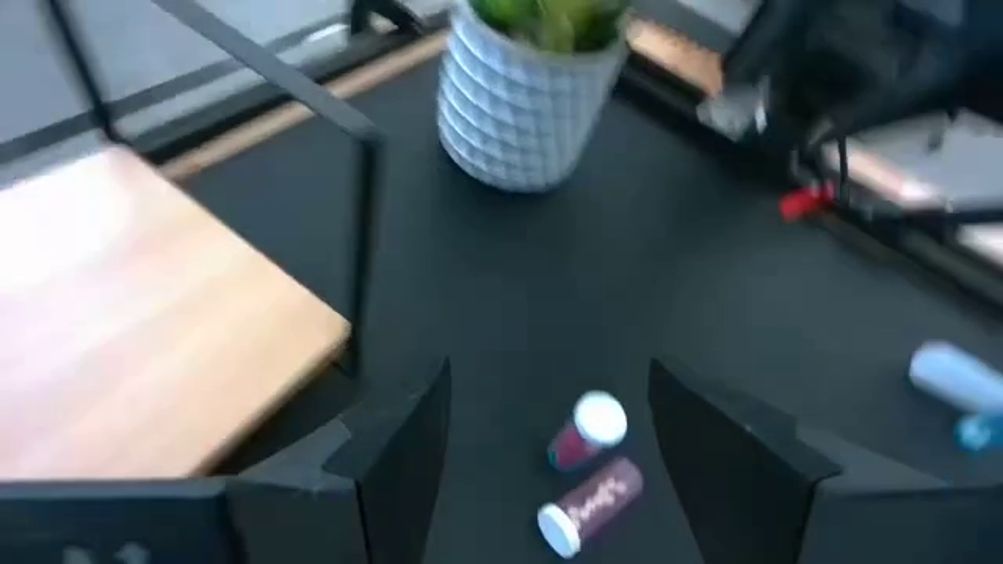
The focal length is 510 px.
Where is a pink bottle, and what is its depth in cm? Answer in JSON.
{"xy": [593, 431], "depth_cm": 25.8}
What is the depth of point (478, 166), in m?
0.417
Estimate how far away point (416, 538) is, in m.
0.082
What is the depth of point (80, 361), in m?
0.234
